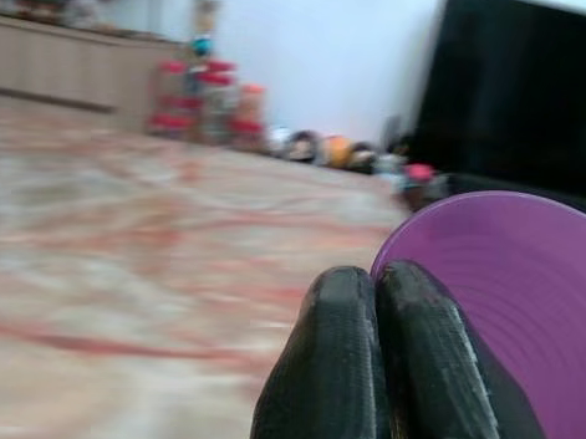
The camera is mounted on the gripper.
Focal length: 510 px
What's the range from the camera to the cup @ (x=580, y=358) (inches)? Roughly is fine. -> I'd estimate 5 inches.
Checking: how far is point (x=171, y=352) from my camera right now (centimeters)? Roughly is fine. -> Close to 36 centimeters.
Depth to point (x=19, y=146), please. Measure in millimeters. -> Around 899 millimeters.
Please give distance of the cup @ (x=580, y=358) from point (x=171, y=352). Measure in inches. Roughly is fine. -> I get 12 inches.
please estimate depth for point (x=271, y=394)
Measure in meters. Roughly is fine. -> The depth is 0.06 meters.
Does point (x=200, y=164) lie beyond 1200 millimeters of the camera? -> No.
